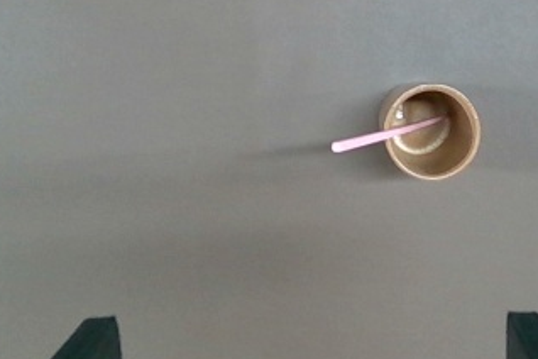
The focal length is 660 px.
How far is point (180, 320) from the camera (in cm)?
68.3
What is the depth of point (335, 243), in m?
0.678
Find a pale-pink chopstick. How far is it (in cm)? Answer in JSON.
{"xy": [356, 143], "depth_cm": 63.8}
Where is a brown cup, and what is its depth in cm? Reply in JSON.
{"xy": [433, 153], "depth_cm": 65.5}
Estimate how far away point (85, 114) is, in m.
0.678
